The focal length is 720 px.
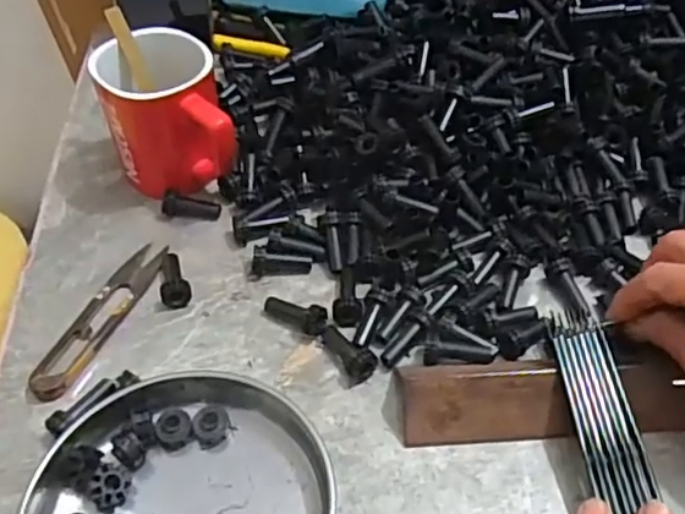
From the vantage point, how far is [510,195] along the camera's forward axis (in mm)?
485

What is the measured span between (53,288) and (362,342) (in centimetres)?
20.0

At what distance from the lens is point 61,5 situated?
68.8cm

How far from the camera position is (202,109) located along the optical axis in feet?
1.489

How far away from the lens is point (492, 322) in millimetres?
415

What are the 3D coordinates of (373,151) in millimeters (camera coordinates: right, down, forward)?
(22, -74, 499)

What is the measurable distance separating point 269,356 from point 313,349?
26 millimetres

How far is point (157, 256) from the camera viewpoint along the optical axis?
18.67 inches

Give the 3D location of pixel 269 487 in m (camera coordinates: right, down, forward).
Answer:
(-0.037, 0.118, 0.372)

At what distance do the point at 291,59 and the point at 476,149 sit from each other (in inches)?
6.82

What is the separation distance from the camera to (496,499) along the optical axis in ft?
1.195

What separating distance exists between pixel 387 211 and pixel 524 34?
0.751 feet

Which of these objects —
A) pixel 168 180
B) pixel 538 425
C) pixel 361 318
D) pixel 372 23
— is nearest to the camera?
pixel 538 425

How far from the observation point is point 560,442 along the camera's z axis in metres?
0.384

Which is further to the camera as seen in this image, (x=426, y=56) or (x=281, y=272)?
(x=426, y=56)

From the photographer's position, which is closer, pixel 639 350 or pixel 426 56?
pixel 639 350

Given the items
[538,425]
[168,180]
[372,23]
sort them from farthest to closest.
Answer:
1. [372,23]
2. [168,180]
3. [538,425]

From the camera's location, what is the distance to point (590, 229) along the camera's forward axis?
0.476 meters

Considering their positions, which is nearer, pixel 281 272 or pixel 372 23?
pixel 281 272

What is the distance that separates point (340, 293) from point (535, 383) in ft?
0.433

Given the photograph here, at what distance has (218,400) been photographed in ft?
1.309

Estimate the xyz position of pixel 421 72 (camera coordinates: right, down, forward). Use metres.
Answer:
(0.061, -0.141, 0.547)

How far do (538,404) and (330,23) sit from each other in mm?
362
